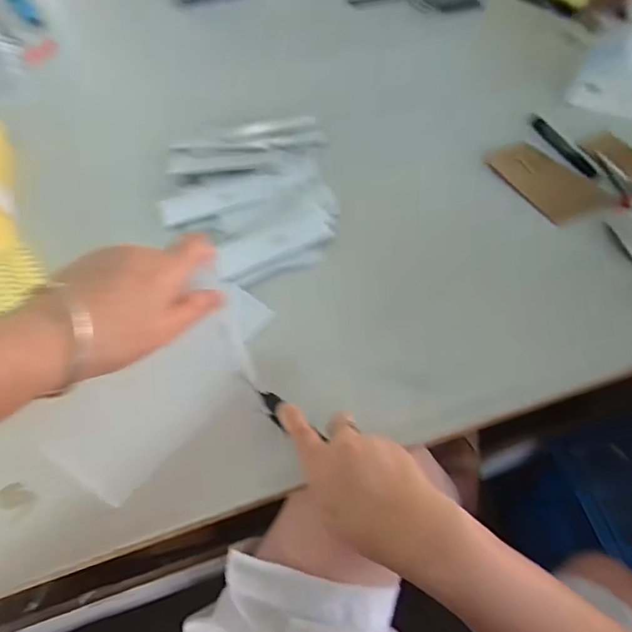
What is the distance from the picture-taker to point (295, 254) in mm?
527

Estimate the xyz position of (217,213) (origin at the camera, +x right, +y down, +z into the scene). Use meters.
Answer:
(-0.116, -0.121, 0.569)

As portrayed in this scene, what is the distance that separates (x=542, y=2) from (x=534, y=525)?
1.07 meters

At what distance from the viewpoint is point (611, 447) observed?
75.8 centimetres

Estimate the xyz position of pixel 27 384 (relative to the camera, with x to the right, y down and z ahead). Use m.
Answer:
(-0.143, 0.034, 0.239)

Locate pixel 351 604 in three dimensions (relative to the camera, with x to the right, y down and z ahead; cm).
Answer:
(3.0, 24.1, 40.3)

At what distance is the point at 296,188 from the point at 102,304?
1.203 feet

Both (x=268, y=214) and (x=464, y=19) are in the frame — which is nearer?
(x=268, y=214)

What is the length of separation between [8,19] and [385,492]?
105.8 cm

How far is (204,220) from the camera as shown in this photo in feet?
1.84

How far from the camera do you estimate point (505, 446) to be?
0.92 m

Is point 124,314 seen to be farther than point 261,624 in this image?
No

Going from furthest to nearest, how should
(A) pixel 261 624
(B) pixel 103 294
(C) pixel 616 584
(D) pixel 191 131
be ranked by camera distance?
(D) pixel 191 131 → (C) pixel 616 584 → (A) pixel 261 624 → (B) pixel 103 294

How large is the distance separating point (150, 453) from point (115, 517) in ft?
0.18

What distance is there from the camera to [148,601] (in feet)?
2.49

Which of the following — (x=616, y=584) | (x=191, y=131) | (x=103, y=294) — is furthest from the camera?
(x=191, y=131)

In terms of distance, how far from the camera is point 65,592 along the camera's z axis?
29.11 inches

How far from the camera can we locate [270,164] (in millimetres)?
605

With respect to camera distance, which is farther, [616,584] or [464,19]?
[464,19]

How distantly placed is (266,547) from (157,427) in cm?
14.7

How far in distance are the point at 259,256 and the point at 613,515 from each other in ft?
2.14

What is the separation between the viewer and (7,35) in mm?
864

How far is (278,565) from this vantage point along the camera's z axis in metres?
0.42
